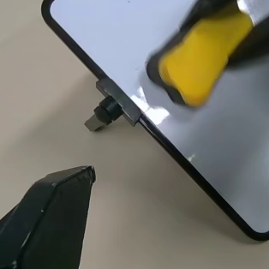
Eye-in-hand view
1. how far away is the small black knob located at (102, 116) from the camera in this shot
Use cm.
19.7 centimetres
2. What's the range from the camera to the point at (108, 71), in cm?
20.3 centimetres
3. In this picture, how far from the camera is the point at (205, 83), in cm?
18.6 centimetres
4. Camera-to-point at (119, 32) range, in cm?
20.8 centimetres
